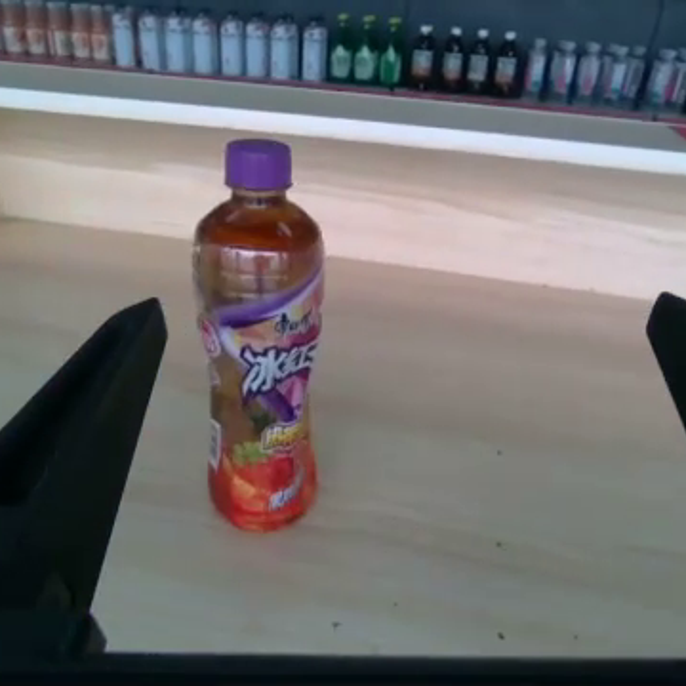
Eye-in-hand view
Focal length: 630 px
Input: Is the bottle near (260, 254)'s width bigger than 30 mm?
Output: yes
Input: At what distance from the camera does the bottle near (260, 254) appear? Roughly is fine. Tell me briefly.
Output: From the lens, the bottle near (260, 254) is about 27 cm away.
